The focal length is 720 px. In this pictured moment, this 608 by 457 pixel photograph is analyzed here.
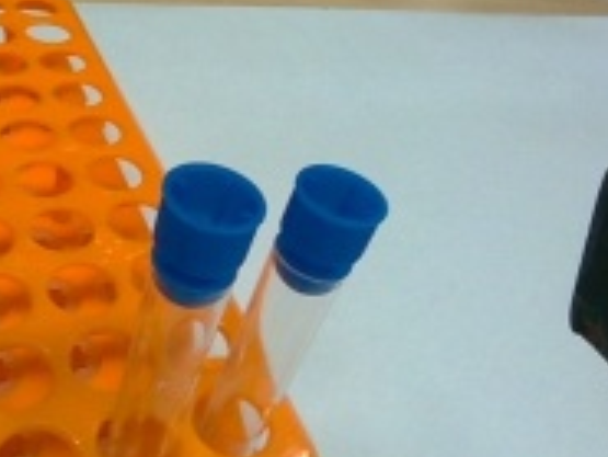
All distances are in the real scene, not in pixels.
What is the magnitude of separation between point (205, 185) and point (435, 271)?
8.32 inches

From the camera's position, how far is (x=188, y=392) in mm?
140

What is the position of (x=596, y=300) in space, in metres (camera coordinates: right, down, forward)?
(0.033, 0.008, 0.092)

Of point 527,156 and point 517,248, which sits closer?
point 517,248

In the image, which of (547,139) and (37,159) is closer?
(37,159)

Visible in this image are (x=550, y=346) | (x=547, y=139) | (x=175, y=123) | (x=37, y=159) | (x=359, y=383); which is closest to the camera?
(x=37, y=159)

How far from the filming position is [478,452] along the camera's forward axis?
0.817 ft

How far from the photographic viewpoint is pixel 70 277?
0.599 ft

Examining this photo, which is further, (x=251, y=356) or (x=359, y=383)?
(x=359, y=383)

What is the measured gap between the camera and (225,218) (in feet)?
0.368

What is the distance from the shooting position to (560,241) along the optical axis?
357mm

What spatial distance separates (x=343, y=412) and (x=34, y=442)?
116mm

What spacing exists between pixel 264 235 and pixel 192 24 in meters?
0.181

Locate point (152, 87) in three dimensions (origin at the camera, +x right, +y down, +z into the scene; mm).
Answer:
(-76, -71, 351)

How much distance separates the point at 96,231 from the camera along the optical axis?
196 millimetres

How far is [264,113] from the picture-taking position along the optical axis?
363 mm

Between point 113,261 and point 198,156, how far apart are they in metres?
0.135

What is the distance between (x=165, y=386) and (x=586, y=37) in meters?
0.539

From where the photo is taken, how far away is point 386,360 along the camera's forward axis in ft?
0.870

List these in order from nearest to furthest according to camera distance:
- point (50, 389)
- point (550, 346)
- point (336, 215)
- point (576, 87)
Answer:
1. point (336, 215)
2. point (50, 389)
3. point (550, 346)
4. point (576, 87)

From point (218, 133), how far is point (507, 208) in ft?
0.465

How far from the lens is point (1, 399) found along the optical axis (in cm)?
15.2

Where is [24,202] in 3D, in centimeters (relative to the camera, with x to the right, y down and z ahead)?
(-8.0, -0.7, 19.5)
